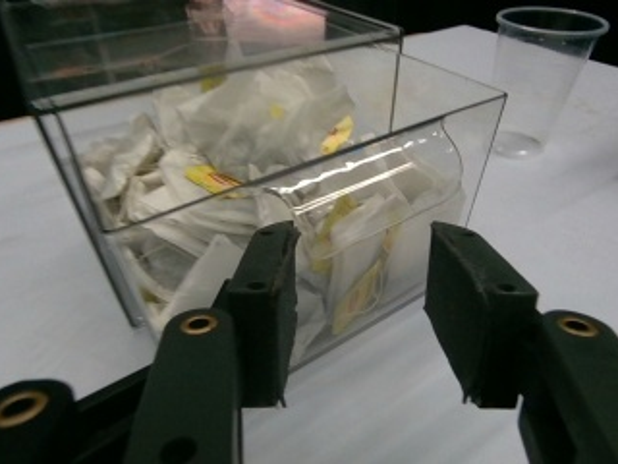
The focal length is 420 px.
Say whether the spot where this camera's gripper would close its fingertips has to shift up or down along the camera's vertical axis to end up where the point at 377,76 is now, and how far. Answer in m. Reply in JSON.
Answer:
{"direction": "up", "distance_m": 0.084}

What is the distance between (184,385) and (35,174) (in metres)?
0.323

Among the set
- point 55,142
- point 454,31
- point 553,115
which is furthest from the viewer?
point 454,31

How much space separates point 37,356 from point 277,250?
0.549 feet

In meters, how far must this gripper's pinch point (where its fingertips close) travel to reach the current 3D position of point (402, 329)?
0.101

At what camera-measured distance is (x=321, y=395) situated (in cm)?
17.7

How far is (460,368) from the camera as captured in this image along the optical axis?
83 millimetres

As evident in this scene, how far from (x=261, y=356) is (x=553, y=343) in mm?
48

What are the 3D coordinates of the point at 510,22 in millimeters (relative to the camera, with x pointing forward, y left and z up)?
(300, -148, 153)

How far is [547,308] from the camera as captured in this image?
208mm

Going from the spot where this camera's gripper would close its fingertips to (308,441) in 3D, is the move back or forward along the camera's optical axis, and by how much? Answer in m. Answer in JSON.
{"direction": "forward", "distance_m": 0.049}

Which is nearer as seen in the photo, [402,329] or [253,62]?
[253,62]

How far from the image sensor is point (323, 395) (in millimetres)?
177

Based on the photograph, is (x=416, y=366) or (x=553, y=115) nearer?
(x=416, y=366)

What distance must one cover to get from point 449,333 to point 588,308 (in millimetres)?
163

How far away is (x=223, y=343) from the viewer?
6.6cm

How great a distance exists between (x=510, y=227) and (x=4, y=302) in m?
0.288

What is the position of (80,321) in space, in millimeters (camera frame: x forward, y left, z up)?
(209, 113, -44)

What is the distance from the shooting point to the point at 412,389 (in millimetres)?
177

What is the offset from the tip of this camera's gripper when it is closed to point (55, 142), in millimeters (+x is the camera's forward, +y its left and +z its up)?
(18, 92, 35)

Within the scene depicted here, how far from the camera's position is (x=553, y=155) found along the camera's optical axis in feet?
1.059

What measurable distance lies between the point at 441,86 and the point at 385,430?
0.148m

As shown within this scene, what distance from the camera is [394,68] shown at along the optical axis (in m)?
0.202

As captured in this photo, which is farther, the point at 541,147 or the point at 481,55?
the point at 481,55

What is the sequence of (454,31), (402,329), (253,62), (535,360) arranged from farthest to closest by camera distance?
(454,31)
(402,329)
(253,62)
(535,360)

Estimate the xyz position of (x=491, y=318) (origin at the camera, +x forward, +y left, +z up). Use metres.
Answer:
(0.072, -0.032, -0.015)

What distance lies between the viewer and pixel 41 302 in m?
0.219
